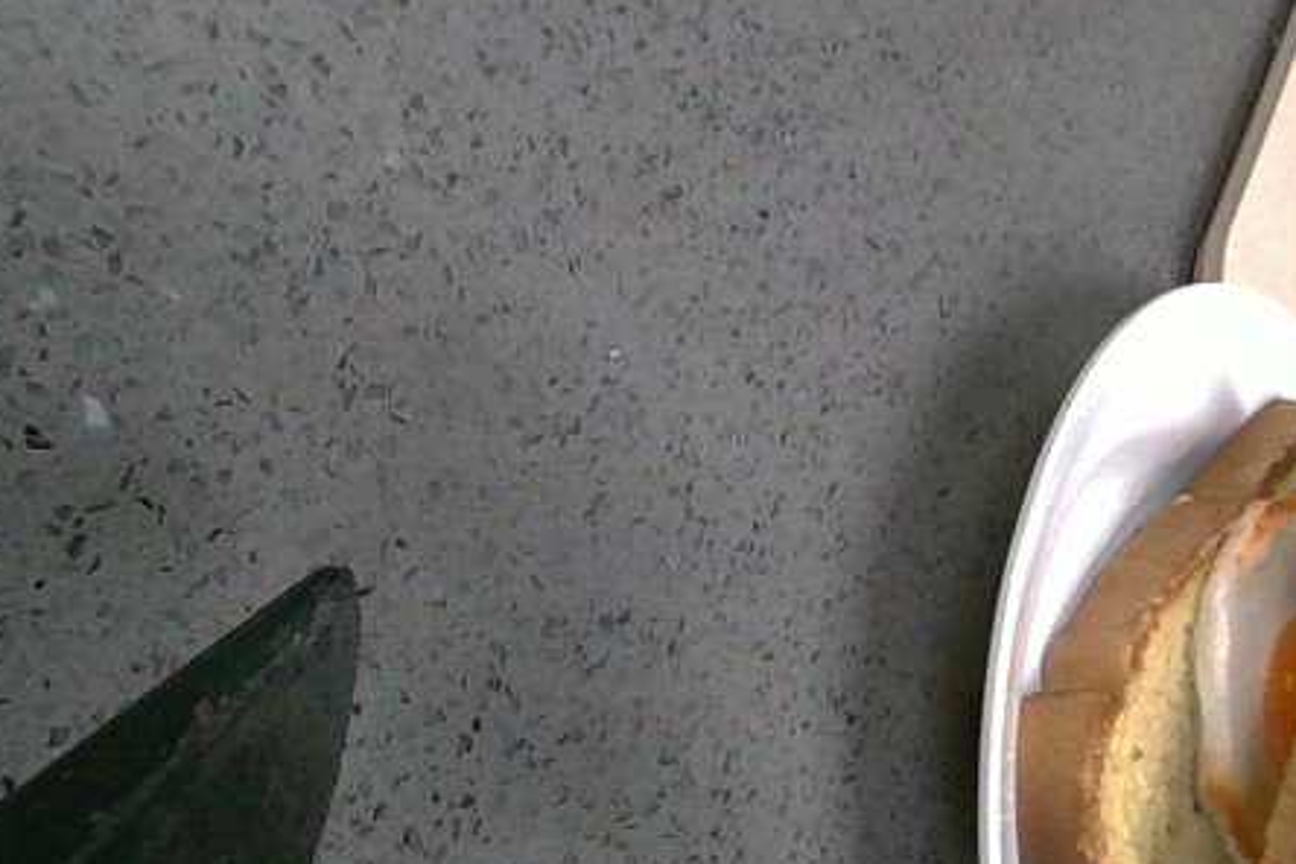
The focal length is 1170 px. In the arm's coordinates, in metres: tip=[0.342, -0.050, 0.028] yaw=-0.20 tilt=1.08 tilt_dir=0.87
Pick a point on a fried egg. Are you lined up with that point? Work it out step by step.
Fried egg: at (1250, 666)
Spot straight below the gripper: (382, 710)
Error right in the image ≈ 0.186 m
Error up in the image ≈ 0.022 m
Image right, in the arm's axes = (cos(yaw), sin(yaw)) = (cos(-0.20), sin(-0.20)) = (0.980, -0.199)
Image up, in the arm's axes = (-sin(yaw), cos(yaw)) = (0.199, 0.980)
Move = error right × image right + error up × image up = 0.186 × (0.980, -0.199) + 0.022 × (0.199, 0.980) = (0.187, -0.015) m
Target = tip + move = (0.342, -0.050) + (0.187, -0.015) = (0.529, -0.065) m
Distance to move = √(0.187² + (-0.015)²) = 0.188 m
Lined up (within 0.02 m)? 0.188 ≥ 0.02, so no
